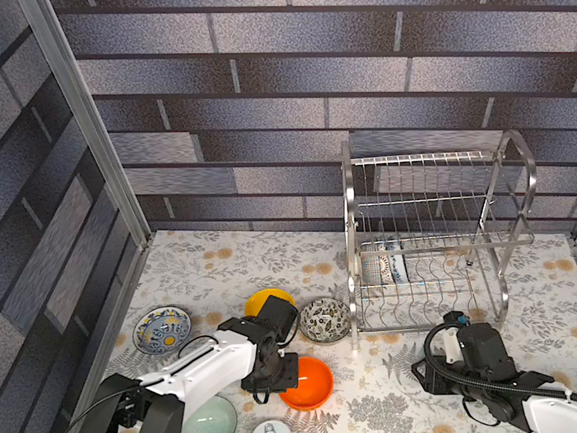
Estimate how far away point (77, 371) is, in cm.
98.4
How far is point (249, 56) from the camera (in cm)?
91.1
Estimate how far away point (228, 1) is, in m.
0.834
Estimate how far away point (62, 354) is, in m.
0.922
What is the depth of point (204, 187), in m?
1.156
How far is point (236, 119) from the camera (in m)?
1.018
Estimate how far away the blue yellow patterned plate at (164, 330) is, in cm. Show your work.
Endpoints: (142, 351), (185, 308)
True size ≈ 12.6 cm
Apparent size = √((185 - 142)² + (351 - 308)²) = 61 px
Focal length ≈ 460 px
Distance from the camera = focal length × true size / apparent size = 460 × 12.6 / 61 = 95.0 cm
